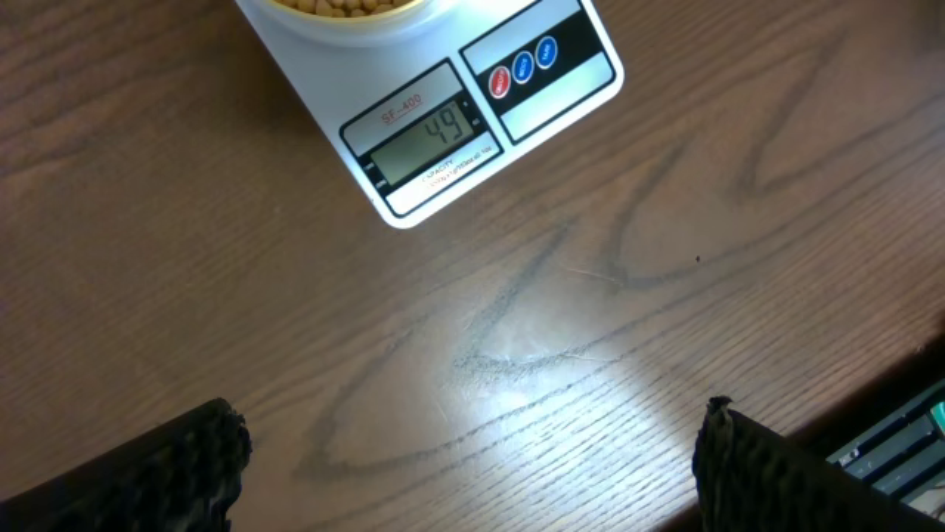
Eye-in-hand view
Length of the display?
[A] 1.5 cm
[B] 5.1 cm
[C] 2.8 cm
[B] 5.1 cm
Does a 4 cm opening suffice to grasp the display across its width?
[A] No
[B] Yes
[B] Yes
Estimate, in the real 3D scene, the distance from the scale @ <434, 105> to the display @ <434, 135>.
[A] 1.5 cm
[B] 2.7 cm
[A] 1.5 cm
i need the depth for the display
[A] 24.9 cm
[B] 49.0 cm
[A] 24.9 cm
